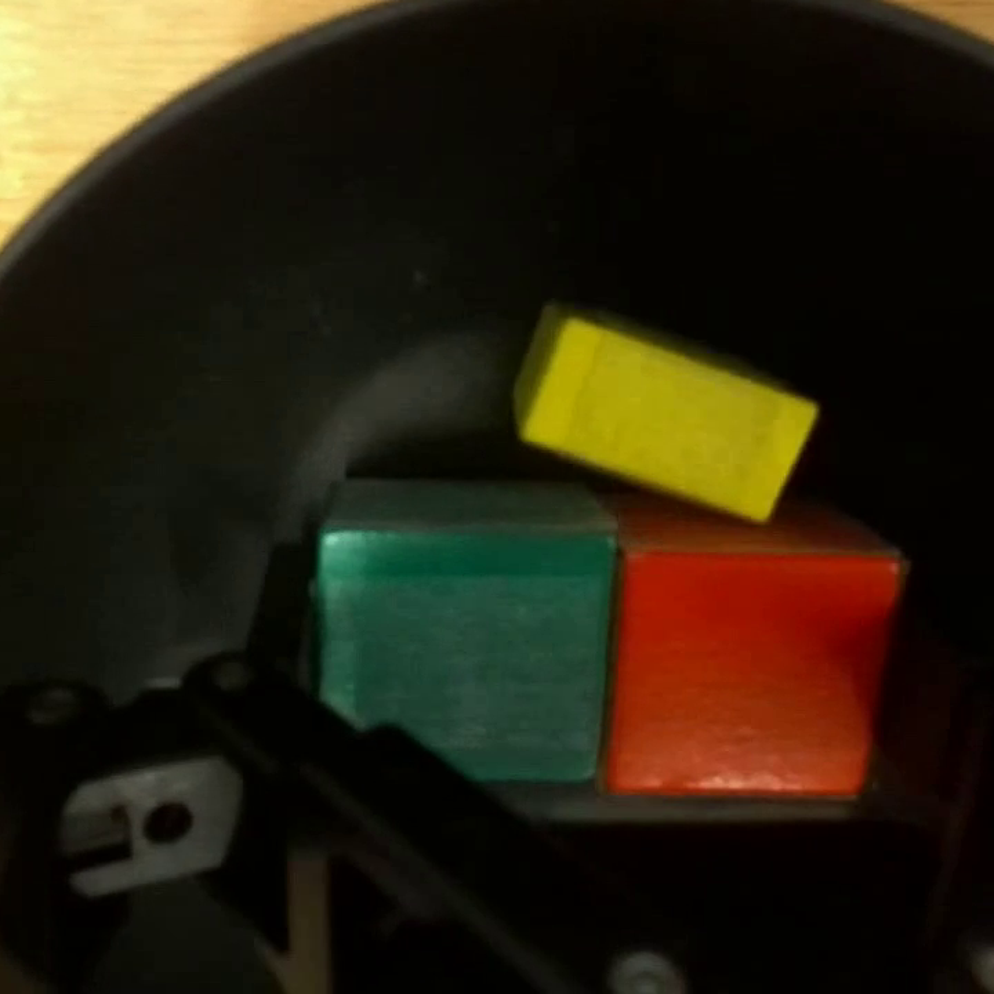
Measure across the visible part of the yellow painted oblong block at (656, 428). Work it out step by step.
True size ≈ 1.9 cm
Edges: (638, 483), (684, 350)
Size in pixels = sqrt((684 - 638)^2 + (483 - 350)^2) = 141 px
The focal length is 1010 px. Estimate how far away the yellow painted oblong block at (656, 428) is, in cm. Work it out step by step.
Distance from the camera = focal length * true size / size in pixels = 1010 * 1.9 / 141 = 13.6 cm
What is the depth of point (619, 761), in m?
0.145
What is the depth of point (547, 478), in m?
0.169
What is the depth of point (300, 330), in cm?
15.2
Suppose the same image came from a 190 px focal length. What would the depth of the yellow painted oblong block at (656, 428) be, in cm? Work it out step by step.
Distance from the camera = focal length * true size / size in pixels = 190 * 1.9 / 141 = 2.6 cm
